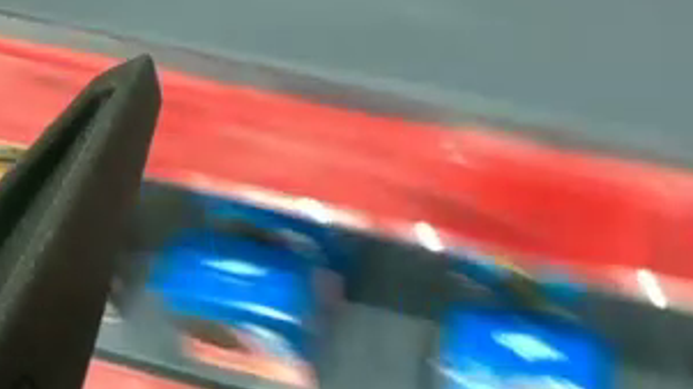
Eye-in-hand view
how far away is the point at (415,215) from the camera in this shot
=> 255 mm
Checking: how far is the point at (109,371) from my camera right now?
=> 589 mm
Which is nearer to us in this shot, the point at (680,180) or the point at (268,146)?
=> The point at (680,180)
How far is the point at (109,371) from the point at (268,146)?
=> 395 mm
What's the distance from my viewpoint to the point at (247,325)?
=> 476 mm
